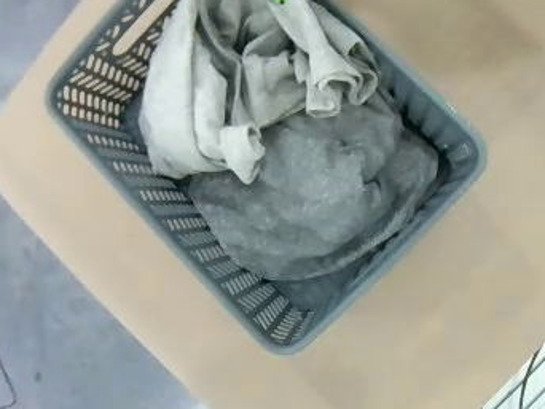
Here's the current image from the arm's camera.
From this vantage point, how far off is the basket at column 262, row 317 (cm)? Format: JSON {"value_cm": 45.0}
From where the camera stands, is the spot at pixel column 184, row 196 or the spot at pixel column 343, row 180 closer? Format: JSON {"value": "spot at pixel column 343, row 180"}
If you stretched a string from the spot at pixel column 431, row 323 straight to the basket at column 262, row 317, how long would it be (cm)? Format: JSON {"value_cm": 17.2}
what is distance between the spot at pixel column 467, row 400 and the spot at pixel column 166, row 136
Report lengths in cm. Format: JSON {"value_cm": 36.8}
